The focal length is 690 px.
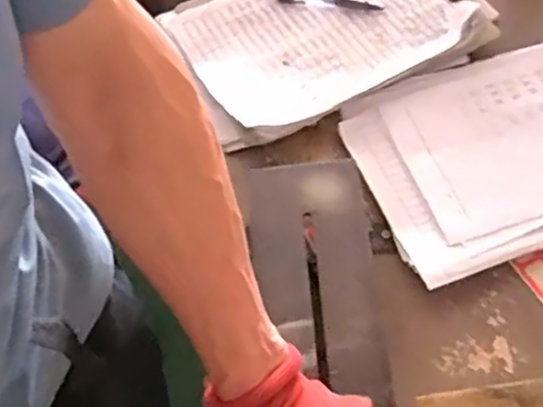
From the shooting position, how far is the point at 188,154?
39.6 centimetres

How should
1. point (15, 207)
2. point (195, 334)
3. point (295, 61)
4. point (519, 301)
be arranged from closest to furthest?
point (15, 207)
point (195, 334)
point (519, 301)
point (295, 61)

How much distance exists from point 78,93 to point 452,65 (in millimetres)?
469

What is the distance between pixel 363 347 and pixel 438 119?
0.26m

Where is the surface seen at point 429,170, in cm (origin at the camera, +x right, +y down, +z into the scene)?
(15.3, -3.2, 65.5)

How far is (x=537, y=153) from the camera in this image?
0.64m

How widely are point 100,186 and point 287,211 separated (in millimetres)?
246

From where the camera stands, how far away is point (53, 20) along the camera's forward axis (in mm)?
325

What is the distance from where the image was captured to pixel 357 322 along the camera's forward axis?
0.55 m

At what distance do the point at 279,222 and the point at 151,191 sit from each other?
0.23 meters

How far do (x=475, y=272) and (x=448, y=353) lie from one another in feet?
0.24

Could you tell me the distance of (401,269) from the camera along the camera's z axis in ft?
2.00

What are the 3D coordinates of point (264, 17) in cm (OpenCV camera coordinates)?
(-0.7, -20.9, 77.4)

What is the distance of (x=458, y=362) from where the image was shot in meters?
0.56

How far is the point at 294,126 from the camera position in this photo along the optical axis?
0.69m

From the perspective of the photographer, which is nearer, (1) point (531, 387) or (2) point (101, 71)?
(2) point (101, 71)

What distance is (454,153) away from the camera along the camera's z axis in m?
0.66

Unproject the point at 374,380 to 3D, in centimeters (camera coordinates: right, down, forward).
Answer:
(7.8, 13.2, 52.5)

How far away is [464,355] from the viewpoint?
22.36 inches

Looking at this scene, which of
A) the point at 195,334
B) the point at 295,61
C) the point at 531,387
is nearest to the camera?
the point at 195,334

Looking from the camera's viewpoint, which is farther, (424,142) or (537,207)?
(424,142)

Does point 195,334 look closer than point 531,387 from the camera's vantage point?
Yes

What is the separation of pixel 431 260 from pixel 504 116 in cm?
18.5
